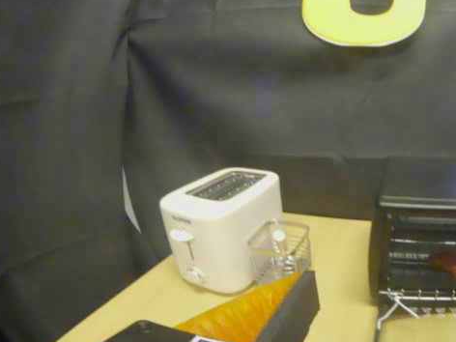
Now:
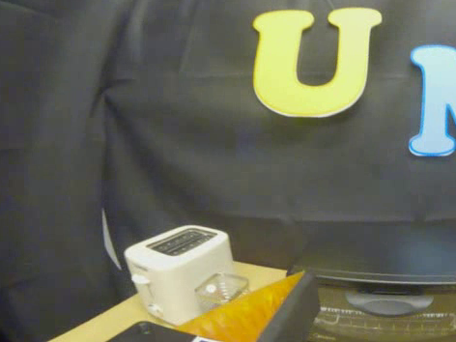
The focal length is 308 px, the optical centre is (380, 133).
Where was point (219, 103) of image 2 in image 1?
[262, 36]
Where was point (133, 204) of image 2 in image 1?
[159, 151]
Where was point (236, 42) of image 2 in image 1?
out of view
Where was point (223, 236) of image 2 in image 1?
[273, 177]
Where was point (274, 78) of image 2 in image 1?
[326, 8]
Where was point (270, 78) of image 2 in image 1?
[321, 8]
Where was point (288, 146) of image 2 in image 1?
[340, 79]
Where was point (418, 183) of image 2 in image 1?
out of view
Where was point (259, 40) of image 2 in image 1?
out of view
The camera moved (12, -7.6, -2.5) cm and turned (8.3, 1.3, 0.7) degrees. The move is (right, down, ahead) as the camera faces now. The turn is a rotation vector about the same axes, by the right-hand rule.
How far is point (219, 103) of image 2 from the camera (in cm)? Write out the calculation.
Same point in image 1: (262, 36)
Lens distortion: too large to triangulate
Depth by eye ≈ 74.5 cm
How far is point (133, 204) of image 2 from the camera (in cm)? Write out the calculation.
Same point in image 1: (159, 151)
Lens distortion: too large to triangulate
Depth by eye ≈ 70.2 cm
